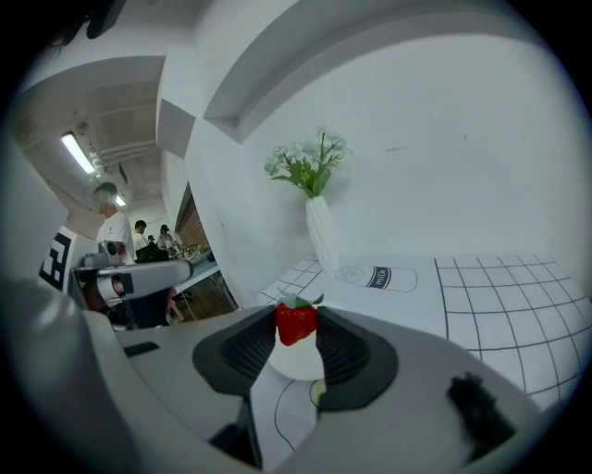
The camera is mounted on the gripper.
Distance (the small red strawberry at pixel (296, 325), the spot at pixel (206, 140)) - 65.8 centimeters
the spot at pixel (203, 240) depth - 150.4 centimeters
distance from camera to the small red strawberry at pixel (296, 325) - 9.8 centimeters
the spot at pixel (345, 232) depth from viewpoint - 39.8 centimeters
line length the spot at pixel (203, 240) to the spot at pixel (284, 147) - 168.6 centimeters
